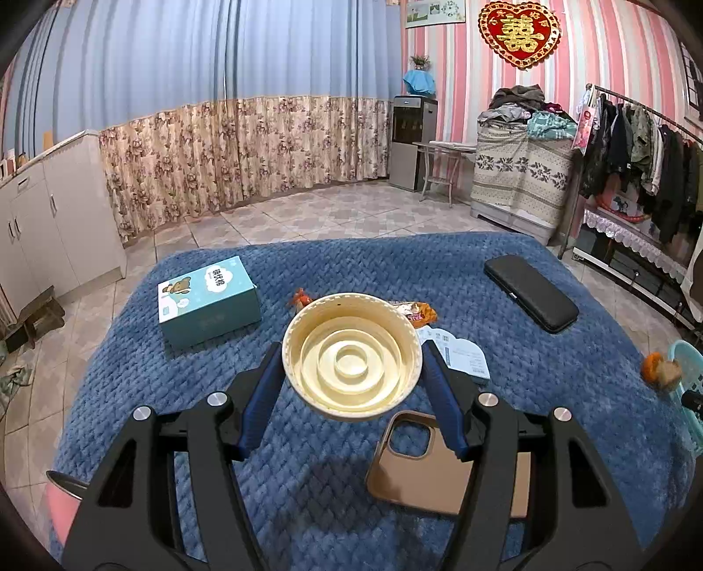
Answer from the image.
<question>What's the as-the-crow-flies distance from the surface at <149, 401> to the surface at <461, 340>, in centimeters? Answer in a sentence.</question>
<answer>Taking depth into account, the surface at <149, 401> and the surface at <461, 340> are 31 cm apart.</answer>
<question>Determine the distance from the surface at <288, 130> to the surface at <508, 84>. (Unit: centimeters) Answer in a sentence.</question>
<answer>A straight line from the surface at <288, 130> to the surface at <508, 84> would be 210 cm long.</answer>
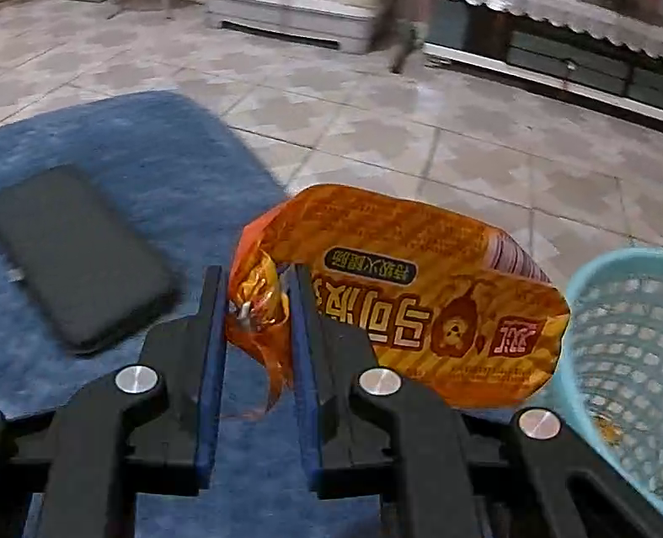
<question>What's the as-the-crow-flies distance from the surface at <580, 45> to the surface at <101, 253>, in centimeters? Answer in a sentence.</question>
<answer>Taking depth into account, the surface at <580, 45> and the surface at <101, 253> are 199 cm apart.</answer>
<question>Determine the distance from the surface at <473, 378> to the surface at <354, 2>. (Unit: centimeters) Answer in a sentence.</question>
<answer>A straight line from the surface at <473, 378> to the surface at <354, 2> would be 193 cm long.</answer>
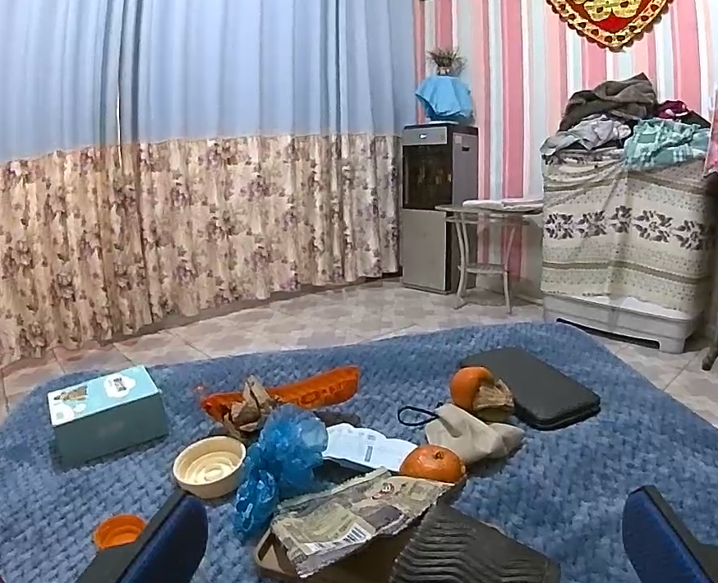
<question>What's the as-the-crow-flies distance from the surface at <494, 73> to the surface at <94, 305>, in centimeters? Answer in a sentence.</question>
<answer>Taking depth into account, the surface at <494, 73> and the surface at <94, 305> are 261 cm apart.</answer>
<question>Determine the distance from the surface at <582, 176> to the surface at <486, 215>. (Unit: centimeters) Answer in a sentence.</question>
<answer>A straight line from the surface at <582, 176> to the surface at <486, 215> would be 71 cm long.</answer>
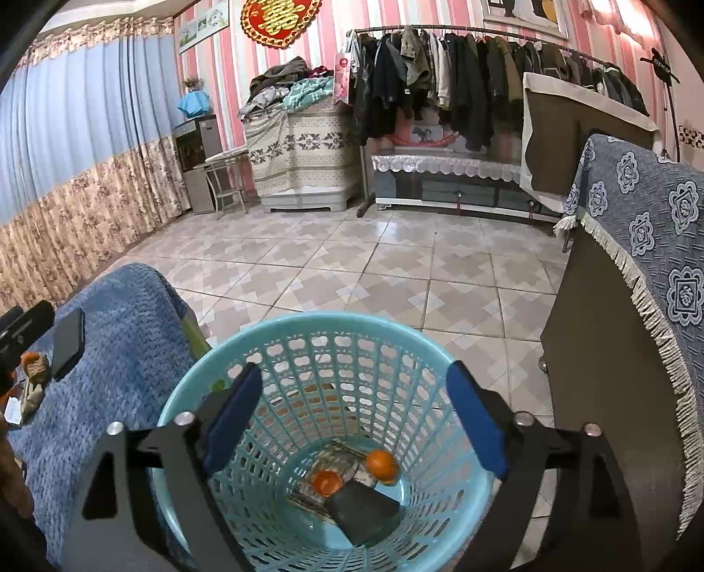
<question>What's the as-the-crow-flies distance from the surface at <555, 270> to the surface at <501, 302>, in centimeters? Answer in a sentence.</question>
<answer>Taking depth into account, the surface at <555, 270> and the surface at <501, 302> are 50 cm apart.</answer>
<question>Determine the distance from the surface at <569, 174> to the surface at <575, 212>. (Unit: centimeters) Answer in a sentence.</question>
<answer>A straight line from the surface at <569, 174> to the surface at <575, 212> would be 111 cm long.</answer>
